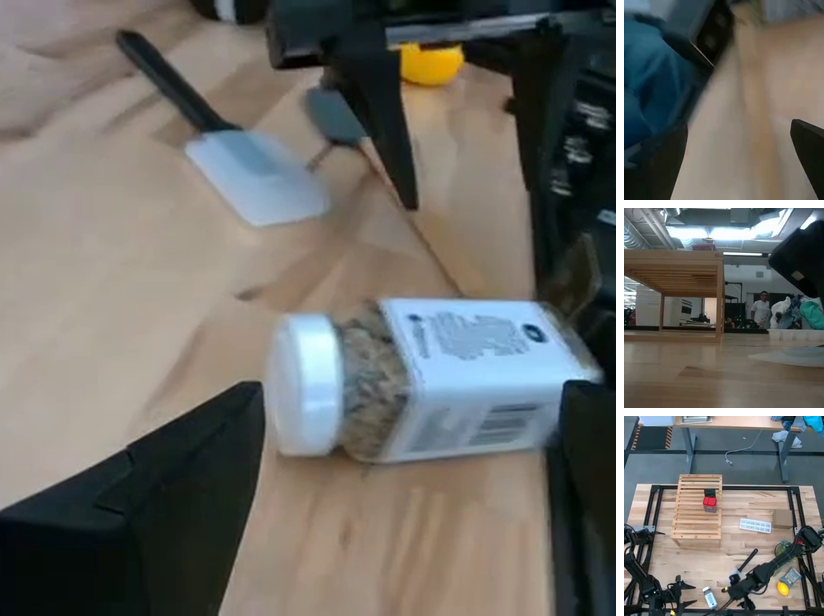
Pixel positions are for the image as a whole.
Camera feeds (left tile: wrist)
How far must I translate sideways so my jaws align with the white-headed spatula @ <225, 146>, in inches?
3.1in left
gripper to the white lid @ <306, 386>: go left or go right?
Left
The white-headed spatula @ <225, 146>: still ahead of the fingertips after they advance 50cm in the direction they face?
No
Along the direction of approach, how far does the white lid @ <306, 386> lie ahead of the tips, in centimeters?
4.7cm
